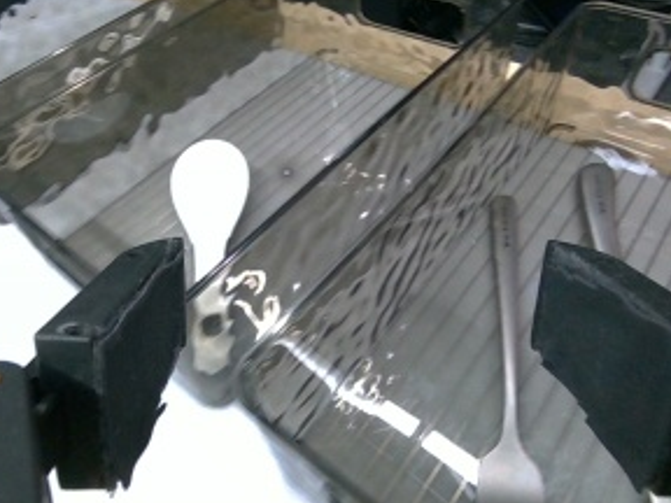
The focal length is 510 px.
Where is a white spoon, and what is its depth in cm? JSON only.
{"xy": [208, 178], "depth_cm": 28.3}
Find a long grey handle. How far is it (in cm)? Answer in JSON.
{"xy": [595, 178], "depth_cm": 27.1}
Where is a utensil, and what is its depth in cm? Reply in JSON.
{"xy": [511, 480], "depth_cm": 18.2}
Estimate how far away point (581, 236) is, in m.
0.25
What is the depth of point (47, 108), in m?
0.26
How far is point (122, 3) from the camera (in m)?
0.45
